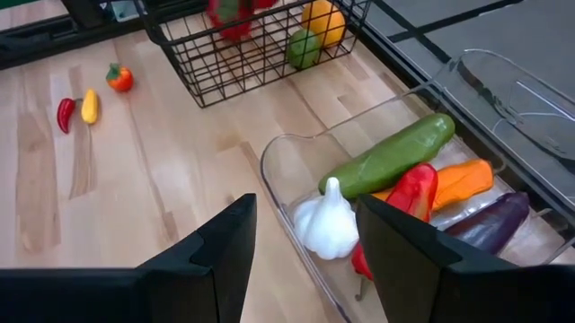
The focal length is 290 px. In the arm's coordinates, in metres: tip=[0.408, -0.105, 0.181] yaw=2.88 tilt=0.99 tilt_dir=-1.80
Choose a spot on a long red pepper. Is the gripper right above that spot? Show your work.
Long red pepper: pixel (411, 196)
Spot straight below the gripper: (309, 300)
Gap right in the picture ≈ 0.092 m
Gap up in the picture ≈ 0.073 m
Picture right, in the arm's axes = (cos(yaw), sin(yaw)) = (cos(2.88), sin(2.88)) = (-0.966, 0.259)
Picture up, in the arm's axes = (-sin(yaw), cos(yaw)) = (-0.259, -0.966)
Move = gap right * picture right + gap up * picture up = 0.092 * (-0.966, 0.259) + 0.073 * (-0.259, -0.966) = (-0.108, -0.047) m
New position = tip + move = (0.408, -0.105) + (-0.108, -0.047) = (0.300, -0.152) m
Length of the move = sqrt((-0.108)^2 + (-0.047)^2) = 0.118 m
Lined up (within 0.02 m)? 0.118 >= 0.02, so no
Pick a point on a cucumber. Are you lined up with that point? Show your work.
Cucumber: pixel (410, 147)
Spot straight below the gripper: (309, 300)
Gap right in the picture ≈ 0.105 m
Gap up in the picture ≈ 0.130 m
Picture right, in the arm's axes = (cos(yaw), sin(yaw)) = (cos(2.88), sin(2.88)) = (-0.966, 0.259)
Picture up, in the arm's axes = (-sin(yaw), cos(yaw)) = (-0.259, -0.966)
Move = gap right * picture right + gap up * picture up = 0.105 * (-0.966, 0.259) + 0.130 * (-0.259, -0.966) = (-0.135, -0.098) m
New position = tip + move = (0.408, -0.105) + (-0.135, -0.098) = (0.273, -0.203) m
Length of the move = sqrt((-0.135)^2 + (-0.098)^2) = 0.167 m
Lined up (within 0.02 m)? 0.167 >= 0.02, so no
